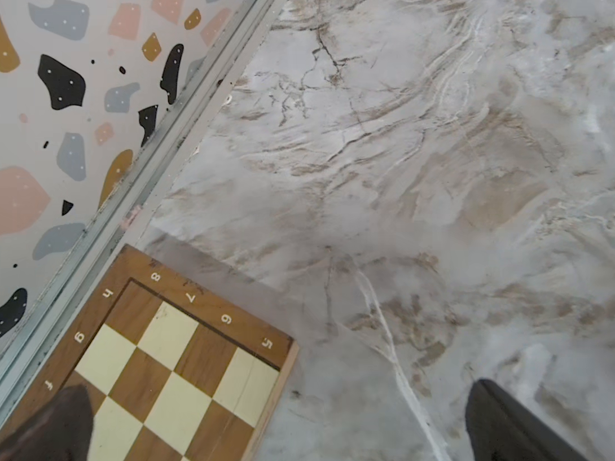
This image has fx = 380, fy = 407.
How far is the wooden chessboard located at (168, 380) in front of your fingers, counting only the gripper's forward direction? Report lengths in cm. 7.1 centimeters
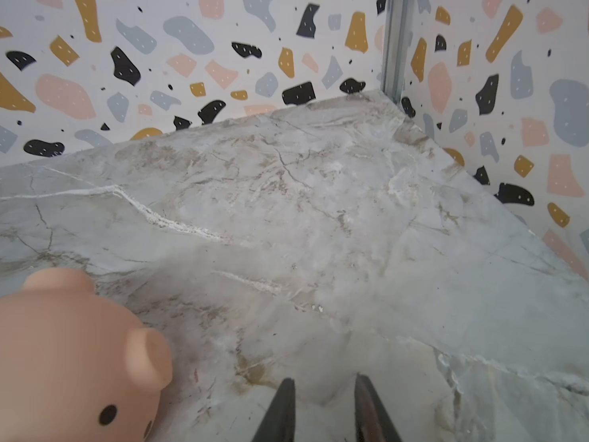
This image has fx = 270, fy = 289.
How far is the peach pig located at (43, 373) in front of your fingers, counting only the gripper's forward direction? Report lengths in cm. 0.9 centimeters
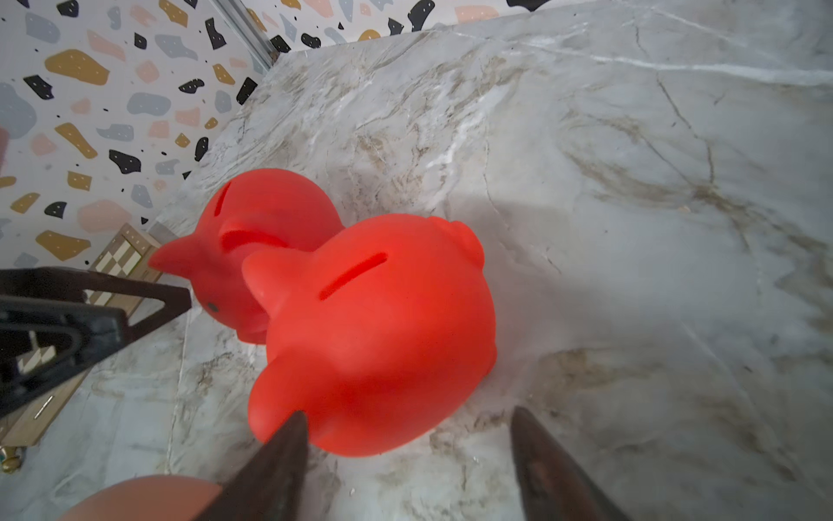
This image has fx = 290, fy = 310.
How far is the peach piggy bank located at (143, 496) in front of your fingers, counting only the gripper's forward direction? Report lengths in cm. 2.1 centimeters
